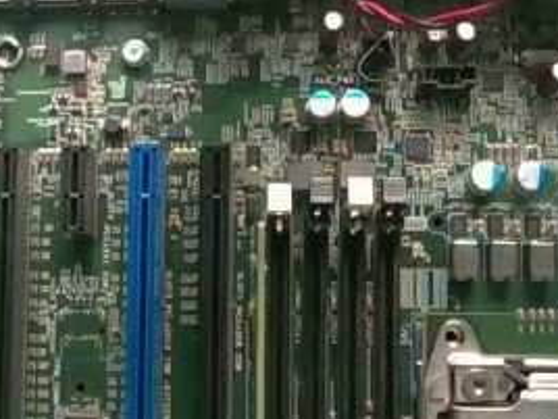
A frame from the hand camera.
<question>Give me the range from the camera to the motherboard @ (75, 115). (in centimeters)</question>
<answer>24</answer>
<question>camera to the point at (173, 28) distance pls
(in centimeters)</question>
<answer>25</answer>
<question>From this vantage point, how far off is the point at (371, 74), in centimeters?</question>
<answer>24</answer>
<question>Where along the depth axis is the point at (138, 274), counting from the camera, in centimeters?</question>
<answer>23</answer>
